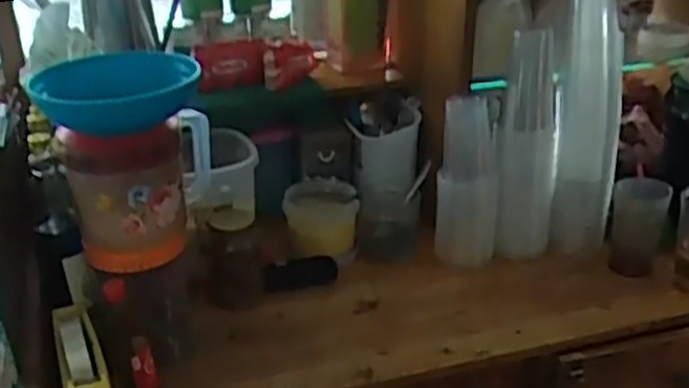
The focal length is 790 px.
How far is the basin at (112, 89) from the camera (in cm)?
93.3
